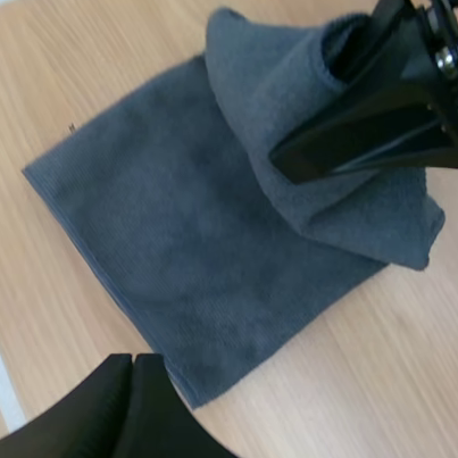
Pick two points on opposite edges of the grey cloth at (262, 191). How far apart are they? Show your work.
True span ≈ 18.7 cm
Edges: (174, 68), (338, 297)
Span in pixels = sqrt((338 - 174)^2 + (297 - 68)^2) = 282 px
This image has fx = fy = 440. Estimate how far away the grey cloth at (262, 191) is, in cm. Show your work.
Depth = focal length * true span / span in pixels = 440 * 18.7 / 282 = 29.2 cm
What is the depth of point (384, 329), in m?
0.274
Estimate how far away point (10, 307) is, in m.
0.277
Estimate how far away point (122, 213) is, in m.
0.287
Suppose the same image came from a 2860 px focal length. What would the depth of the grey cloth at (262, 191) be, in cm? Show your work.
Depth = focal length * true span / span in pixels = 2860 * 18.7 / 282 = 189.7 cm
